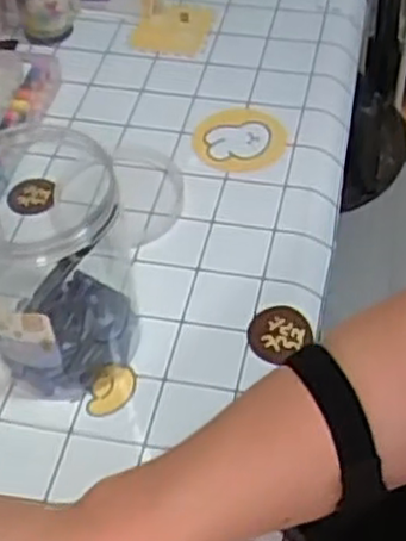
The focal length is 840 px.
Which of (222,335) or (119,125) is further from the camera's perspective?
(119,125)

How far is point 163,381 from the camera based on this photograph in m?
0.566

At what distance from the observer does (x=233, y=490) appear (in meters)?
0.411

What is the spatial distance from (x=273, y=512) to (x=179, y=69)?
494 millimetres

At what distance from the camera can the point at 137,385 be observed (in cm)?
56.7

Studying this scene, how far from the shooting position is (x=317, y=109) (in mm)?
757

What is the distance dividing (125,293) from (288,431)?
22.0 centimetres

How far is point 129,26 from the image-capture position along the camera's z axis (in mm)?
849

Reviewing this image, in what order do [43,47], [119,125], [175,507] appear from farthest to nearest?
[43,47] → [119,125] → [175,507]

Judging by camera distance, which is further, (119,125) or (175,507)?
(119,125)

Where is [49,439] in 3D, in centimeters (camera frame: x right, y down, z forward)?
(-9.8, 10.8, 54.5)

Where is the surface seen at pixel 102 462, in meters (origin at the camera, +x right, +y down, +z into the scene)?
(-0.062, 0.121, 0.534)

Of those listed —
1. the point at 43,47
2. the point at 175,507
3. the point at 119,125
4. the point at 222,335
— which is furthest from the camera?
the point at 43,47

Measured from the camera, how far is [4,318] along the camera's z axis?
50.5cm

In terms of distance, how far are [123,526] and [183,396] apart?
168 millimetres

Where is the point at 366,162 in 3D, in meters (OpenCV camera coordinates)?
(0.184, -0.122, 0.944)

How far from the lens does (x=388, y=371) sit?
43.6cm

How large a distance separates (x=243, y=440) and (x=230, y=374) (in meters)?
0.141

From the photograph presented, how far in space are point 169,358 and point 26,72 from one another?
12.80 inches

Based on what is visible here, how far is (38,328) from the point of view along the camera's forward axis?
0.499m

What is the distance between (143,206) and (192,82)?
0.552 ft

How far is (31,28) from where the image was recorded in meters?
0.820
